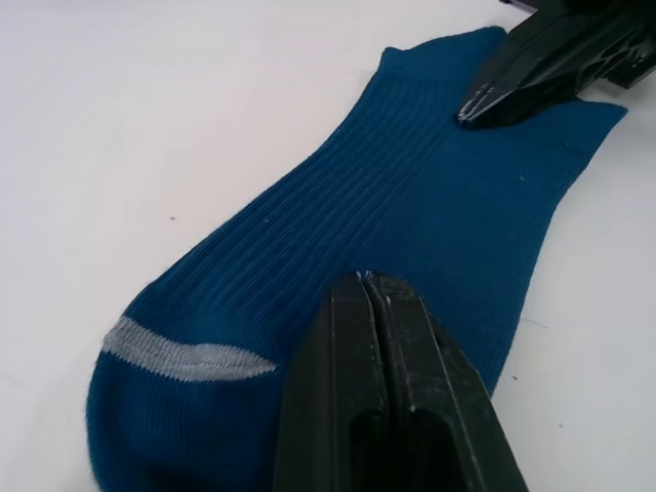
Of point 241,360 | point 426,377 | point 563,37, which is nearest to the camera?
point 426,377

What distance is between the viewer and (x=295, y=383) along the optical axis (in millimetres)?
62

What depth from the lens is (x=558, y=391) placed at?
0.10 metres

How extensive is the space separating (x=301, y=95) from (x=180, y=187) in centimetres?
6.6

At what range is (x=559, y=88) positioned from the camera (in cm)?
14.5

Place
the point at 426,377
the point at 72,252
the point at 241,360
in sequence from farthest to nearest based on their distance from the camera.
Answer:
the point at 72,252
the point at 241,360
the point at 426,377

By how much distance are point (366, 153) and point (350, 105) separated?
1.40 inches

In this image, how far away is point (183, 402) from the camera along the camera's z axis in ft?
0.25

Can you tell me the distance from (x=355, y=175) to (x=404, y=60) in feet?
0.23

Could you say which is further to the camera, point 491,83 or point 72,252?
point 491,83

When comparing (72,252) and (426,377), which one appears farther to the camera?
(72,252)

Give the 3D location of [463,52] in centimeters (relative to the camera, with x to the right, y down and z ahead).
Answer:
(5.7, -7.8, 16.3)

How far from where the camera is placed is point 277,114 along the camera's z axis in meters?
0.15

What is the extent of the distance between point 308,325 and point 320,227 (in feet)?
0.09

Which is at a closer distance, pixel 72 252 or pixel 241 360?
pixel 241 360

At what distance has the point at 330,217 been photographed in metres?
0.11

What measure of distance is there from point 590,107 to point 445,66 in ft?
0.19

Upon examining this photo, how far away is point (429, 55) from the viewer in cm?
16.5

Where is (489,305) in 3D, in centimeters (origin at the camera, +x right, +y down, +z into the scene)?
(4.2, 1.5, 10.2)

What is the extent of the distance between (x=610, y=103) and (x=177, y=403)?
0.601 ft

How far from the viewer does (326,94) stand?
0.530ft

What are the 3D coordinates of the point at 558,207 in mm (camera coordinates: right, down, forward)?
(75, -12, 128)

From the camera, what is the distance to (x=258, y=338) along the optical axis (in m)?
0.09
